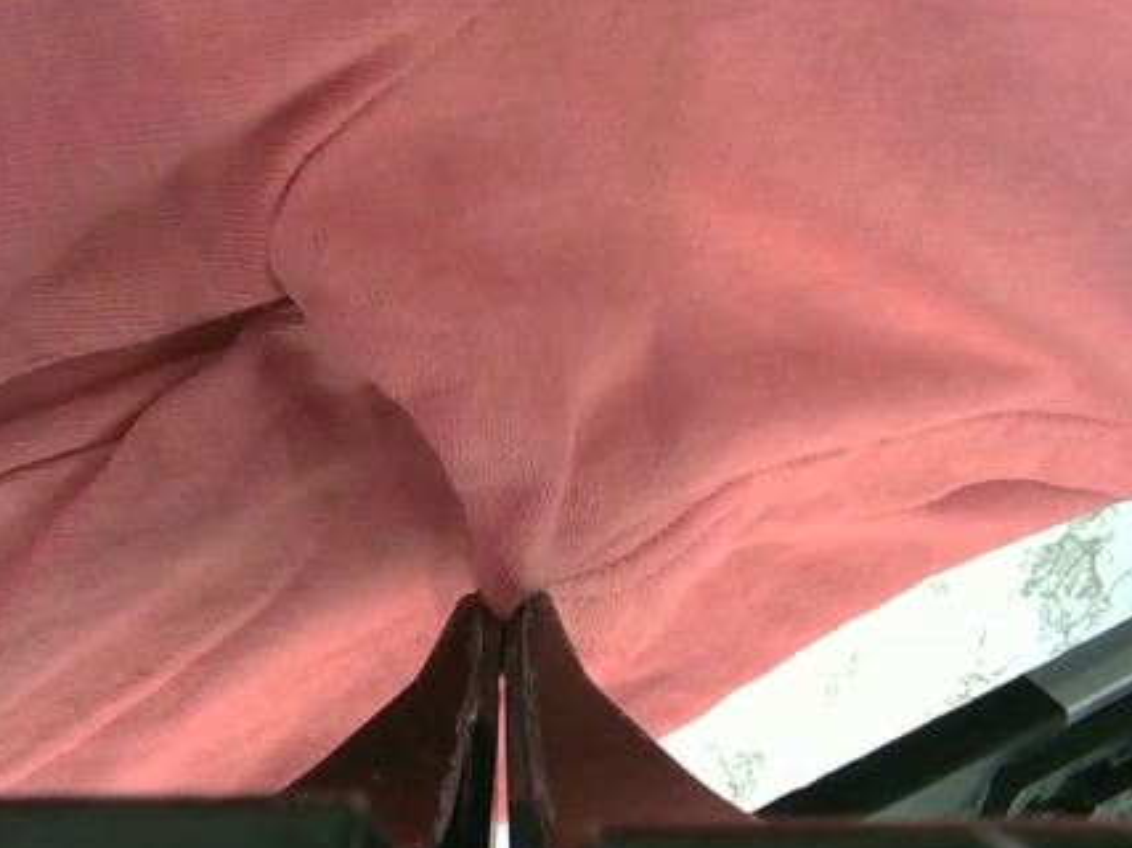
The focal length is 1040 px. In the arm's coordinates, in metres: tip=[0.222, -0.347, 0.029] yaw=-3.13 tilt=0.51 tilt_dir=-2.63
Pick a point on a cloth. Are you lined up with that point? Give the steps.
Cloth: pixel (711, 245)
Going straight down, the gripper lands at: (463, 560)
Error right in the image: about 0.038 m
Error up in the image: about 0.046 m
Image right, in the arm's axes = (cos(yaw), sin(yaw)) = (cos(-3.13), sin(-3.13)) = (-1.000, -0.012)
Image up, in the arm's axes = (-sin(yaw), cos(yaw)) = (0.012, -1.000)
Move = error right * image right + error up * image up = 0.038 * (-1.000, -0.012) + 0.046 * (0.012, -1.000) = (-0.037, -0.046) m
Goal = tip + move = (0.222, -0.347) + (-0.037, -0.046) = (0.185, -0.393) m
Length of the move = sqrt((-0.037)^2 + (-0.046)^2) = 0.059 m
Lined up (within 0.02 m)? 0.059 >= 0.02, so no
